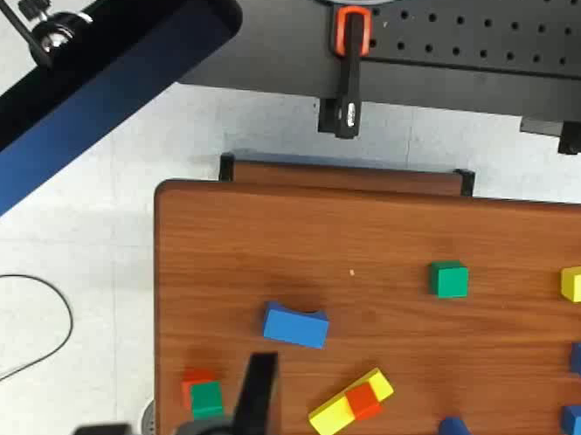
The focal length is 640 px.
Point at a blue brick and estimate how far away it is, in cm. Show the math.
Location: (299, 328)
Opposite edges: (264, 318), (327, 332)
Apparent span = √((327 − 264)² + (332 − 318)²) = 65 px
Actual span ≈ 6.4 cm
Depth = focal length × actual span ÷ apparent span = 640 × 6.4 ÷ 65 = 63.0 cm
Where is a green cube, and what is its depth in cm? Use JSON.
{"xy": [446, 272], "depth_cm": 63.7}
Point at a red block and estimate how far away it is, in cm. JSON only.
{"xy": [361, 396], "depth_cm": 67.3}
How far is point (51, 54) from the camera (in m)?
0.294
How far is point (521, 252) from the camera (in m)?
0.665
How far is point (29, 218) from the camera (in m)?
1.334
